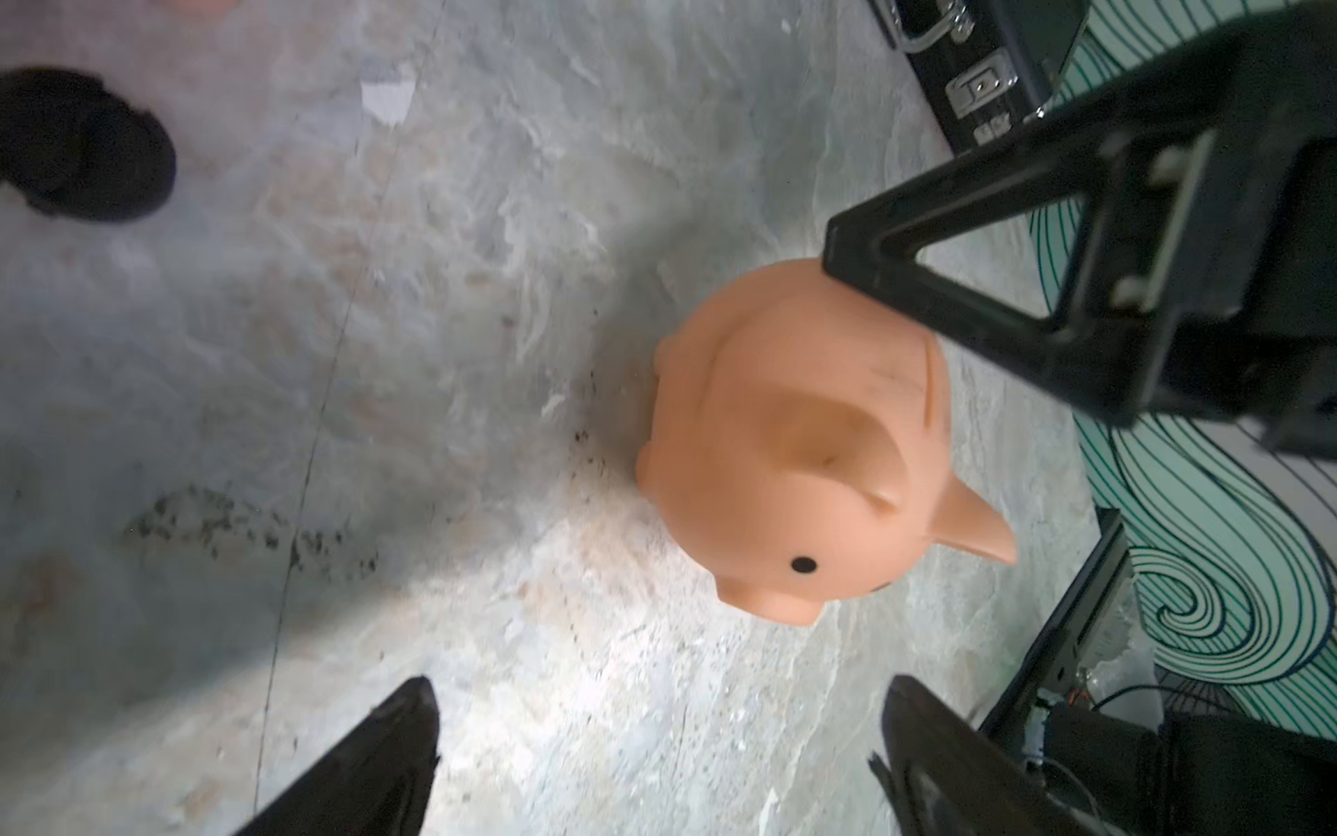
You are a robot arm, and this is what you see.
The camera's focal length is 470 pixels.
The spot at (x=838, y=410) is 9.5 centimetres above the floor.
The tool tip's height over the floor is 9.2 centimetres.
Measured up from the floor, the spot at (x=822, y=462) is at 9.4 centimetres.
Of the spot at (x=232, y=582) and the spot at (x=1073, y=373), the spot at (x=1073, y=373) is higher.
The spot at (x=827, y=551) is 8.7 centimetres above the floor.
